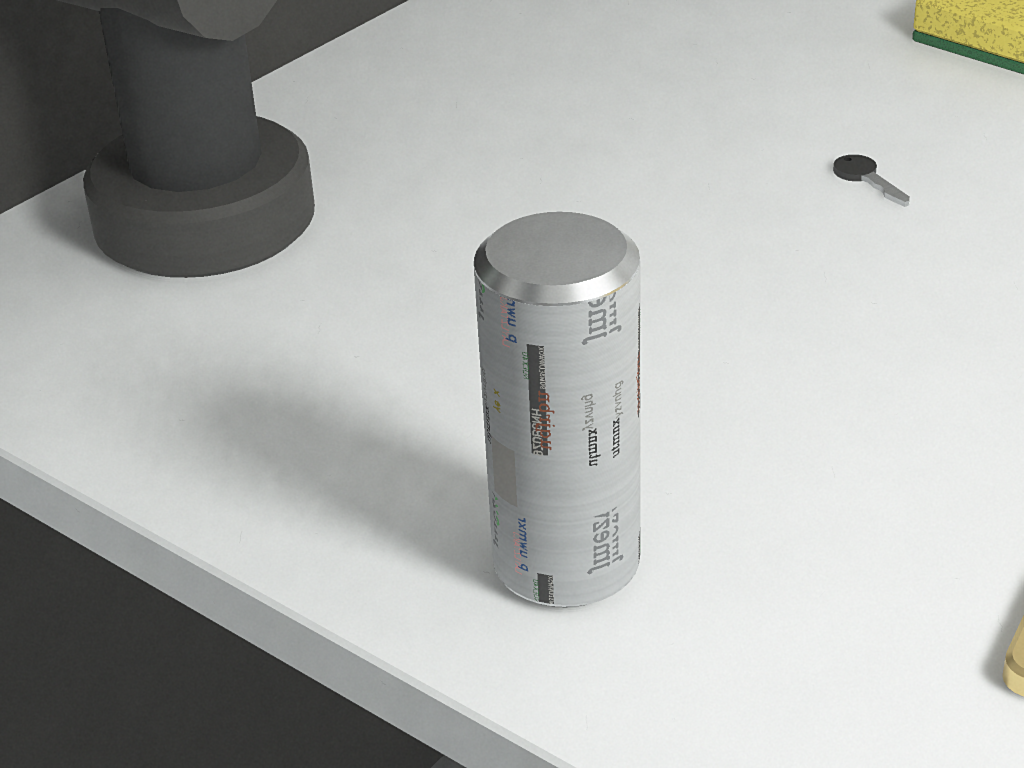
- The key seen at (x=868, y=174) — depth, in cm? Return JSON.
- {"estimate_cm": 84.8}
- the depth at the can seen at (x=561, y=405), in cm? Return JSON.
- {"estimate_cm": 55.7}
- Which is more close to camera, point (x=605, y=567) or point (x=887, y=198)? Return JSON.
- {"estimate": "point (x=605, y=567)"}
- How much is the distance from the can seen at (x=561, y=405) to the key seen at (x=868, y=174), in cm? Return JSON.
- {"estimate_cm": 34.8}
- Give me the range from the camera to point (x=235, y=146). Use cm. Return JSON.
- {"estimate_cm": 79.8}
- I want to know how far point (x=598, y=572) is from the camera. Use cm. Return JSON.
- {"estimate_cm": 60.2}
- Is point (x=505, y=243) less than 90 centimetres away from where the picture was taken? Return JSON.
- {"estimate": true}
